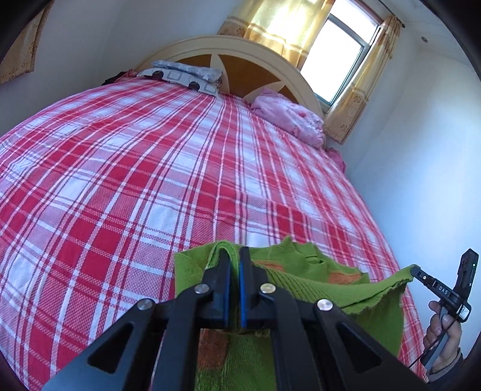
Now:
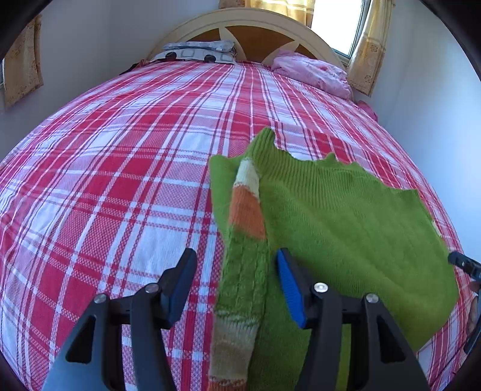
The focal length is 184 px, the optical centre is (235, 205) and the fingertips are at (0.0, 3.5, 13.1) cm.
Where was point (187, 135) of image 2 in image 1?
[154, 207]
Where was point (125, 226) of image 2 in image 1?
[101, 307]
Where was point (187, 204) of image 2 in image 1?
[152, 292]
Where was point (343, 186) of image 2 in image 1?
[295, 272]
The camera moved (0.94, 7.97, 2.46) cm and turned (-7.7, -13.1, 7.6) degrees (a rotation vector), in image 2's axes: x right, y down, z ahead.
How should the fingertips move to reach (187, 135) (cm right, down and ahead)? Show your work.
In image 1: (154, 207)
Lens distortion: too large to triangulate
Depth by eye ≈ 24.5 cm
Right of the camera ≈ -7.0 cm
Down from the camera ≈ -10.1 cm
From the fingertips = (right, down, depth) - fingertips = (-7.0, -10.1, 24.5) - (0.0, 3.5, 13.1) = (-7.0, -13.6, 11.4) cm
Between the fingers? no
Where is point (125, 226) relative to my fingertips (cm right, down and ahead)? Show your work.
In image 1: (101, 307)
Lens distortion: too large to triangulate
Depth by eye ≈ 14.2 cm
Right of the camera ≈ -9.8 cm
Down from the camera ≈ 1.9 cm
From the fingertips = (right, down, depth) - fingertips = (-9.8, 1.9, 14.2) - (0.0, 3.5, 13.1) = (-9.8, -1.6, 1.1) cm
Between the fingers? no
